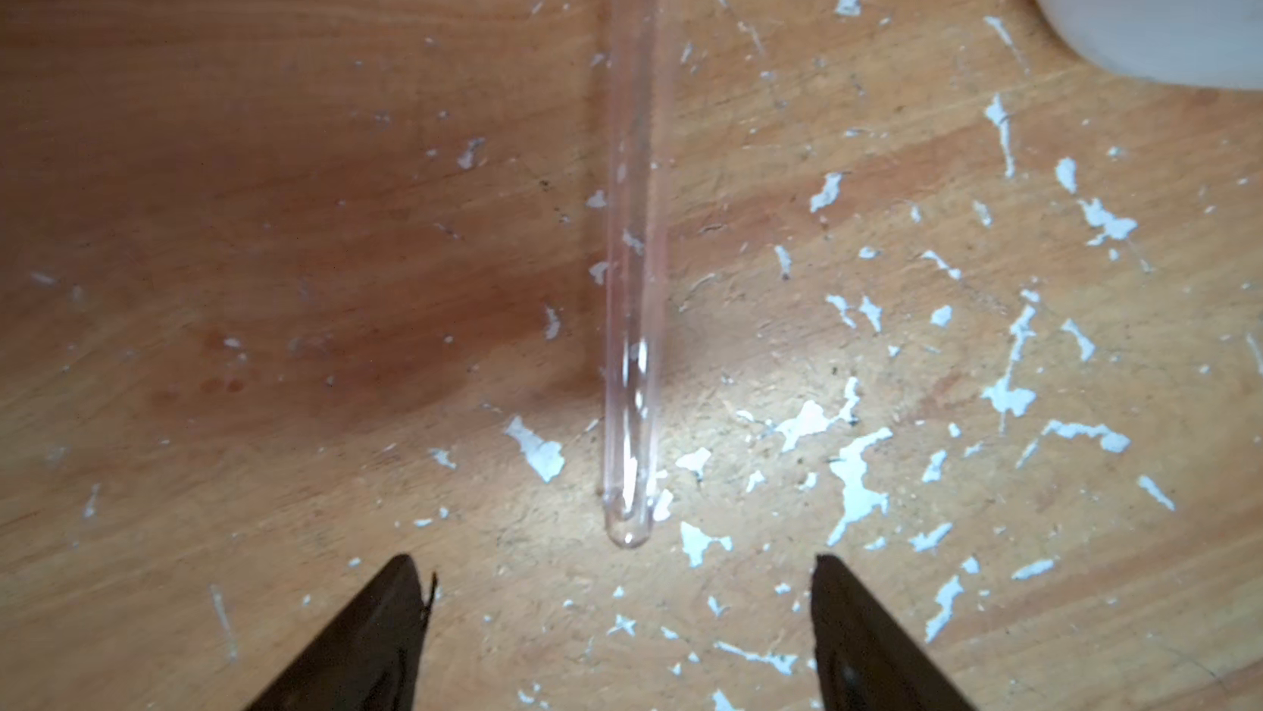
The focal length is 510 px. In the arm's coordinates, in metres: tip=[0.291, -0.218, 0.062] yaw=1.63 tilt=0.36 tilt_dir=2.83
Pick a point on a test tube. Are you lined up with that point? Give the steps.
Test tube: at (654, 18)
Spot straight below the gripper: (598, 463)
Gap right in the picture ≈ 0.014 m
Gap up in the picture ≈ 0.107 m
Picture right, in the arm's axes = (cos(yaw), sin(yaw)) = (cos(1.63), sin(1.63)) = (-0.059, 0.998)
Picture up, in the arm's axes = (-sin(yaw), cos(yaw)) = (-0.998, -0.059)
Move = gap right × picture right + gap up × picture up = 0.014 × (-0.059, 0.998) + 0.107 × (-0.998, -0.059) = (-0.108, 0.008) m
New position = tip + move = (0.291, -0.218) + (-0.108, 0.008) = (0.183, -0.210) m
Length of the move = √((-0.108)² + 0.008²) = 0.108 m
Lined up (within 0.02 m)? 0.108 ≥ 0.02, so no
